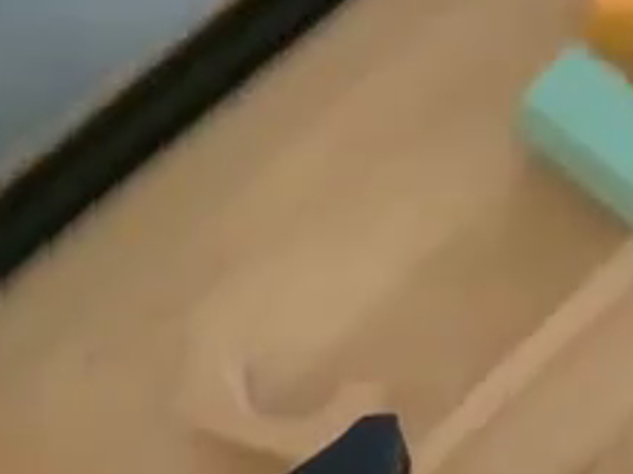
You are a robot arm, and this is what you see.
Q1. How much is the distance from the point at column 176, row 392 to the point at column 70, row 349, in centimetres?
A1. ~4 centimeters

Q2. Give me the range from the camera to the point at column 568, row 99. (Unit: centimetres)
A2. ~33 centimeters

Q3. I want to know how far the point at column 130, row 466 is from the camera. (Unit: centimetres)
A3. ~33 centimeters

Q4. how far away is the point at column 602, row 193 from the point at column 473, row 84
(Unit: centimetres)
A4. ~7 centimeters

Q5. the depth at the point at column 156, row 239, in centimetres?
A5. ~36 centimeters

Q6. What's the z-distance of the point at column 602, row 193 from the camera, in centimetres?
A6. ~33 centimeters

